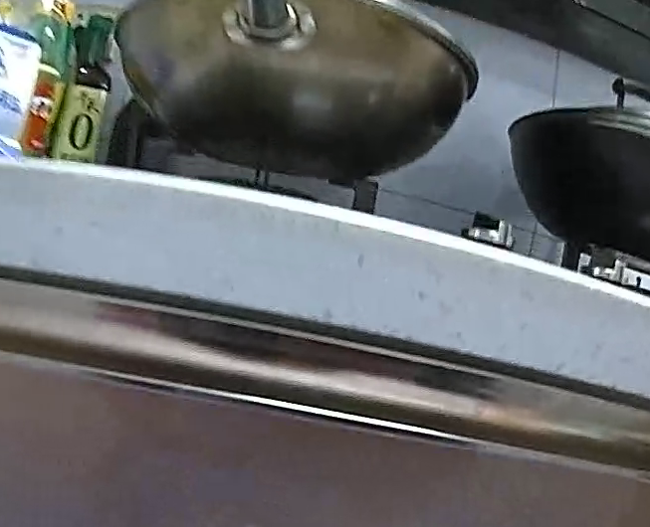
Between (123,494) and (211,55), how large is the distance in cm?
32.1

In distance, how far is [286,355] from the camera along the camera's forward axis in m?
0.24

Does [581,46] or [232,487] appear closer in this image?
[232,487]

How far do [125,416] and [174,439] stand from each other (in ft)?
0.07

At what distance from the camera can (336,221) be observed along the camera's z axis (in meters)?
0.23

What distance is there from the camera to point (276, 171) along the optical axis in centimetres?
55.0

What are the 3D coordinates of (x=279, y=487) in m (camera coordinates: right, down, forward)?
(-0.018, 0.094, 0.246)

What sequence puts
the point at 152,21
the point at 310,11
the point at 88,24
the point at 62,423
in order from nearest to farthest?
1. the point at 62,423
2. the point at 310,11
3. the point at 152,21
4. the point at 88,24

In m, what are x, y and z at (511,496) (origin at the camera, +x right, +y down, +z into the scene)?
(0.089, 0.103, 0.259)

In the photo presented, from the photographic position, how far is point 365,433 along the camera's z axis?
24.9cm

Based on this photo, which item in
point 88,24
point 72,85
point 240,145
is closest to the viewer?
point 240,145

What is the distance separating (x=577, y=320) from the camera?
250mm

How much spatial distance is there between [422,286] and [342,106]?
0.26 m

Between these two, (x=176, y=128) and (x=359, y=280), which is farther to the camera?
(x=176, y=128)

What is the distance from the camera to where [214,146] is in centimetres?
51.8

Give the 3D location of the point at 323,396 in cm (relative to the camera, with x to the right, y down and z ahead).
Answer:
(0.0, 5.4, 24.5)

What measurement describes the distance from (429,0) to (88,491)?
778 mm

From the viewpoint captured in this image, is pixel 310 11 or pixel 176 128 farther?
pixel 176 128

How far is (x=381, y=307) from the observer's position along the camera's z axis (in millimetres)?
240

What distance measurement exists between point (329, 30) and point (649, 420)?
315mm

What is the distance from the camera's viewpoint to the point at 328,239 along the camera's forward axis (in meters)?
0.23

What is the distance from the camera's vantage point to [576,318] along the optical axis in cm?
25.0

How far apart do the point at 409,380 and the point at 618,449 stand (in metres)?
0.12
